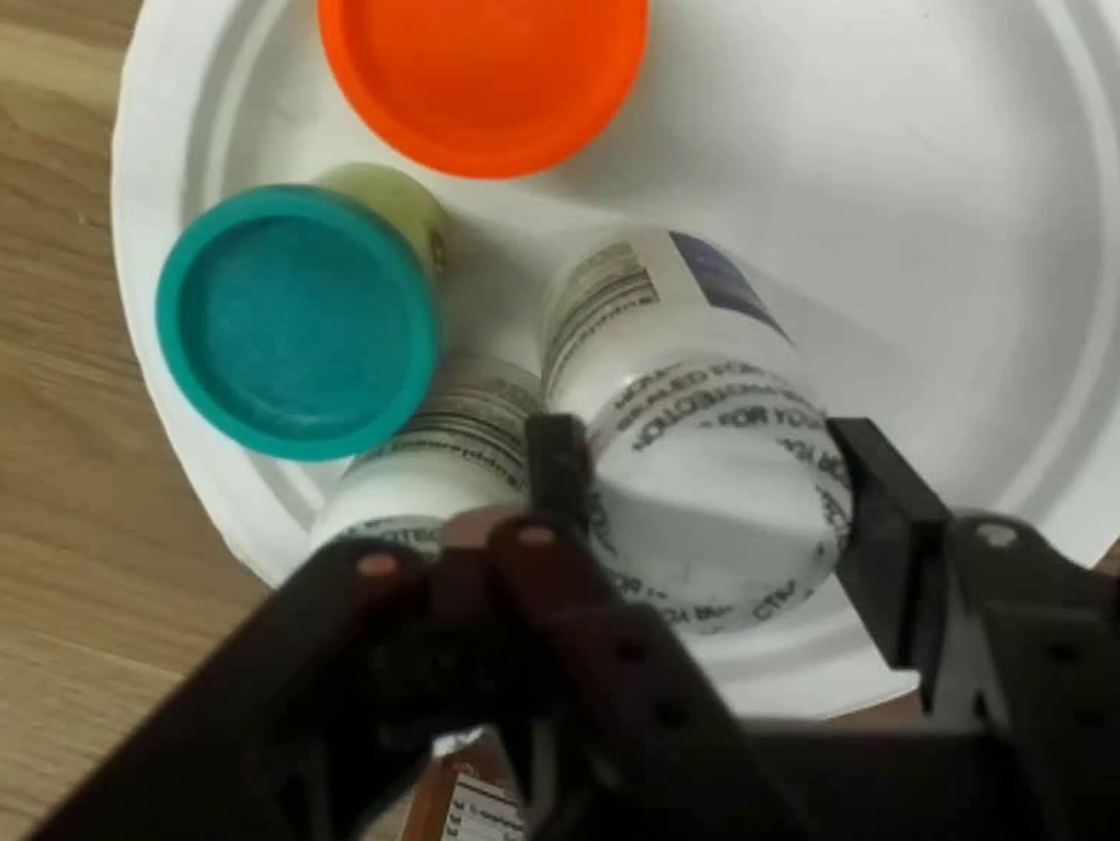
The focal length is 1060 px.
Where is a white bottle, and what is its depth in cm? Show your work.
Position in the image: (721, 516)
Opposite edges: (597, 465), (808, 381)
Size in pixels = sqrt((808 - 597)**2 + (465 - 381)**2) = 227 px
True size ~ 3.5 cm
Distance from the camera = focal length * true size / size in pixels = 1060 * 3.5 / 227 = 16.3 cm
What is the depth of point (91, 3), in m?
0.226
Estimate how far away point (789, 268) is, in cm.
22.2
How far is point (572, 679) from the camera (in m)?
0.093
